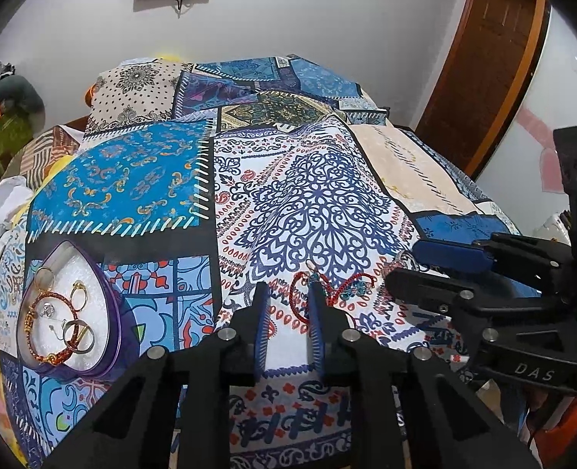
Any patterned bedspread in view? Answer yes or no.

Yes

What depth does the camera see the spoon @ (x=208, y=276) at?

Not found

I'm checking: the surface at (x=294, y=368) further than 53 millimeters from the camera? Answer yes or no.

Yes

